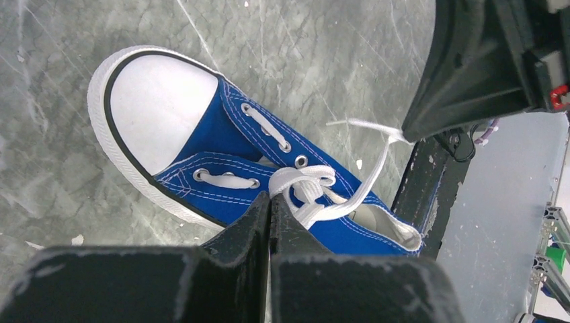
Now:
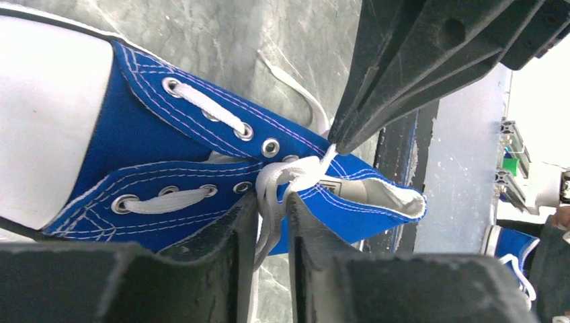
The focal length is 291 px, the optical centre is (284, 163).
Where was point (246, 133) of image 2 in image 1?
[286, 147]
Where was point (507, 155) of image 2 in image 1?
[554, 245]
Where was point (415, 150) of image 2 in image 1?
[435, 206]
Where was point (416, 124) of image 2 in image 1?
[439, 184]
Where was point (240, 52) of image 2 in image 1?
[294, 96]
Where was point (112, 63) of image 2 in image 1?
[216, 89]
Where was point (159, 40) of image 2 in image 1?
[242, 79]
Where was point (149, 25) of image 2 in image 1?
[238, 70]
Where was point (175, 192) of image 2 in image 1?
[232, 176]
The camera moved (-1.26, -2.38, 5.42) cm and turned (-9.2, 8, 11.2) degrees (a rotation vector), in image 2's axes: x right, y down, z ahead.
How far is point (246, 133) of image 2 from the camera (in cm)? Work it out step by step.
Same point in image 1: (286, 147)
Lens distortion: small
Without the rotation = (286, 147) rotated by (9.2, -8, -11.2) degrees = (237, 103)
Disparity in y = 103 - 133 = -30 px
Pixels from centre = 103 - 163 = -60 px
Depth = (focal length * move down - pixels from centre * move ahead) / disparity = (291 * (-2.38) - (-60) * 5.42) / (-30) = (-692.58 - (-325.2)) / (-30) = -367.38 / (-30) = 12.2 cm
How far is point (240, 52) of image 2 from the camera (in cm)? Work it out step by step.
Same point in image 1: (294, 96)
Lens distortion: small
Without the rotation = (294, 96) rotated by (9.2, -8, -11.2) degrees = (234, 47)
Disparity in x = 234 - 240 = -6 px, too small to triangulate
Depth ≈ 18.5 cm
